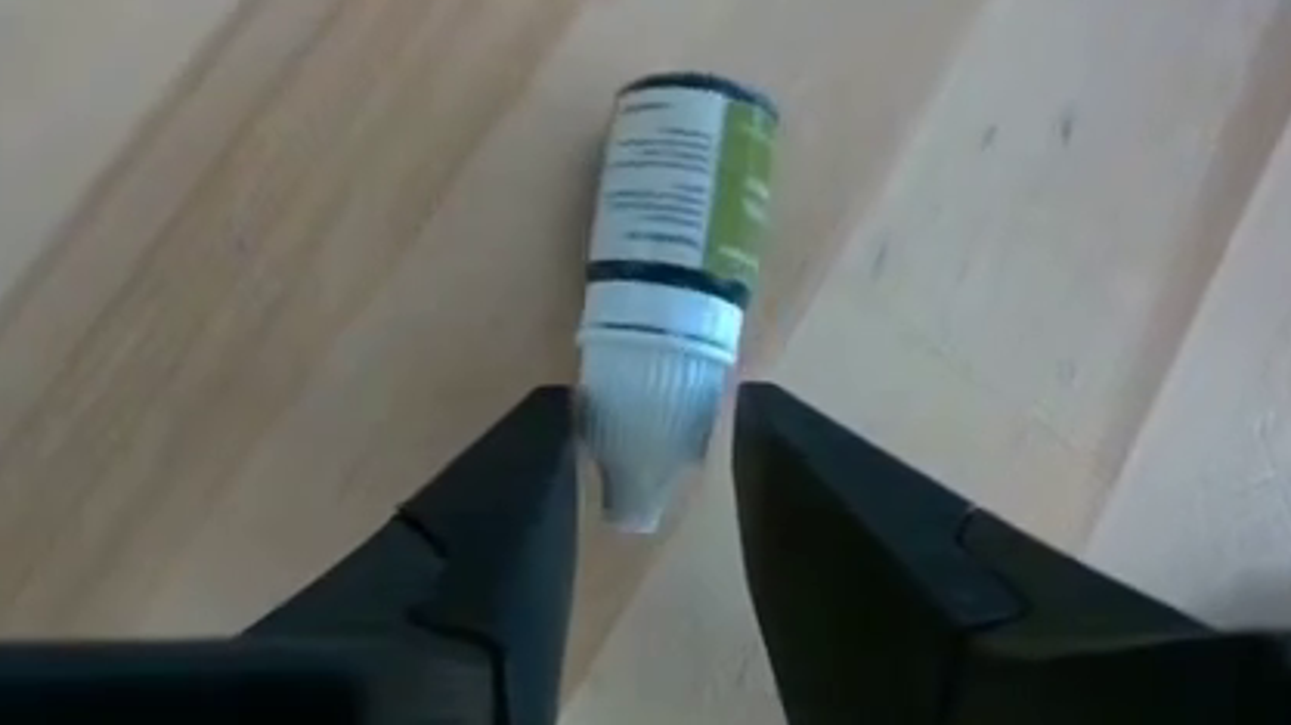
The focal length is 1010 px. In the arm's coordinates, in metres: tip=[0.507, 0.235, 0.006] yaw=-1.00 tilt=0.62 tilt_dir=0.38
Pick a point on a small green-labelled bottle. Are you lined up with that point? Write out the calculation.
Small green-labelled bottle: at (676, 227)
Going straight down, the gripper lands at: (675, 442)
Error right in the image ~ -0.002 m
Error up in the image ~ 0.021 m
Image right, in the arm's axes = (cos(yaw), sin(yaw)) = (cos(-1.00), sin(-1.00)) = (0.540, -0.841)
Image up, in the arm's axes = (-sin(yaw), cos(yaw)) = (0.841, 0.540)
Move = error right * image right + error up * image up = -0.002 * (0.540, -0.841) + 0.021 * (0.841, 0.540) = (0.017, 0.013) m
Goal = tip + move = (0.507, 0.235) + (0.017, 0.013) = (0.524, 0.248) m
Length of the move = sqrt(0.017**2 + 0.013**2) = 0.021 m
Lined up (within 0.02 m)? 0.021 >= 0.02, so no
